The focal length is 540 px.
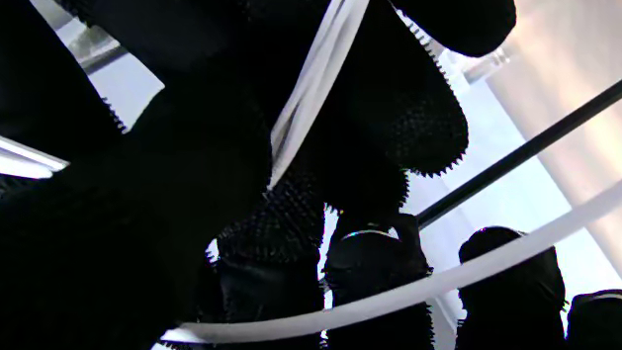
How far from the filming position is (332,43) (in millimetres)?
88

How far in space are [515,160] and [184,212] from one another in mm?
102

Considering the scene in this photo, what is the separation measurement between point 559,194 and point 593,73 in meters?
0.11

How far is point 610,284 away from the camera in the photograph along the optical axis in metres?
0.43

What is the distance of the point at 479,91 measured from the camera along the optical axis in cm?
50.7

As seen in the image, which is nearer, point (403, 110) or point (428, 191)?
point (403, 110)

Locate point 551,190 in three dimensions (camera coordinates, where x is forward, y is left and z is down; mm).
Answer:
(461, -215, 14)

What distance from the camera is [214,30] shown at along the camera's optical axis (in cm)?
9.4

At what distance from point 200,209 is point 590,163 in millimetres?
455

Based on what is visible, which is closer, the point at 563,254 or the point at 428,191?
the point at 563,254

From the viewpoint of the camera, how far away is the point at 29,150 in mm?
87

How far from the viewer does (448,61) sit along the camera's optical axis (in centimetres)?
52.9

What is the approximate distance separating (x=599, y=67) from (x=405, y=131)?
42.8cm

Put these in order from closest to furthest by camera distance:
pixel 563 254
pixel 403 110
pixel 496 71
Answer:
pixel 403 110 < pixel 563 254 < pixel 496 71

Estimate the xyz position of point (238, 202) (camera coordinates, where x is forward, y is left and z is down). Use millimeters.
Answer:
(82, 10, 4)

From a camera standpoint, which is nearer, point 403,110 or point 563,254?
point 403,110

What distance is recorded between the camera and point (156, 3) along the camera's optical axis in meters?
0.09

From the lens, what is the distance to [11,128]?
8.7 centimetres

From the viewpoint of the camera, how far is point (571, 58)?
463 mm

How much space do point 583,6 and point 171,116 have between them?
0.48 metres

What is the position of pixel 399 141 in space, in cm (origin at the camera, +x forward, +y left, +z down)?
(10.4, -1.8, -0.6)

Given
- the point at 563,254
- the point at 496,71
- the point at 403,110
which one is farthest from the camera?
the point at 496,71
